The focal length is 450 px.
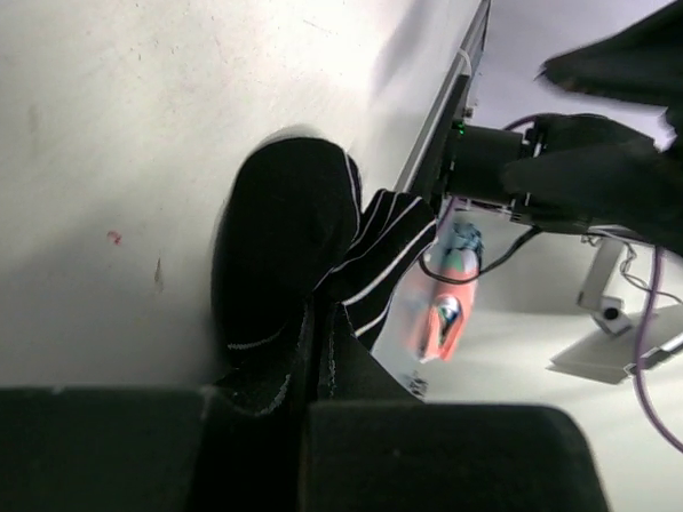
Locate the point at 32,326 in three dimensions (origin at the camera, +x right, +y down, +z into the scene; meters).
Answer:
(-0.043, 0.010, 0.062)

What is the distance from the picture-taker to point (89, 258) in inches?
2.70

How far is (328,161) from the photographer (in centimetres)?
12.8

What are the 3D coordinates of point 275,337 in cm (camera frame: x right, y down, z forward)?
(-1.6, 2.0, 10.7)

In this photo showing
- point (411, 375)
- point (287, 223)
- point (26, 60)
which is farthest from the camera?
point (411, 375)

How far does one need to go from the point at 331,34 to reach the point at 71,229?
10.1cm

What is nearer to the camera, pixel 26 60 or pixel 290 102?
pixel 26 60

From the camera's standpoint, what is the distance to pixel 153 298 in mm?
85

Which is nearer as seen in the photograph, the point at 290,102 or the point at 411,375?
the point at 290,102

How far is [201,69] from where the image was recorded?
0.083 metres

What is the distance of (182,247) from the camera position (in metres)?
0.090

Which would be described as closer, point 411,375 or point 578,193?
point 578,193

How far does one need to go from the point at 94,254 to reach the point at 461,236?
78.9 centimetres

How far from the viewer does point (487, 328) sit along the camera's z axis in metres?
0.820

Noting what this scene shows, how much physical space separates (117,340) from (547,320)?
2.722 feet

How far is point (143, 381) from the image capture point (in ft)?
0.288

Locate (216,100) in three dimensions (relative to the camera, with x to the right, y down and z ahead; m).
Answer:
(-0.025, -0.031, 0.090)

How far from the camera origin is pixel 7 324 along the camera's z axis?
0.192 feet

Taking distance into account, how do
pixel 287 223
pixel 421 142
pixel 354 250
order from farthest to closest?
pixel 421 142
pixel 354 250
pixel 287 223

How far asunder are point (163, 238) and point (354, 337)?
49 millimetres

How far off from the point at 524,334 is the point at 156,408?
857 mm

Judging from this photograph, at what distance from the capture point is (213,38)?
84mm

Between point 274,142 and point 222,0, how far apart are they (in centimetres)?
3.7
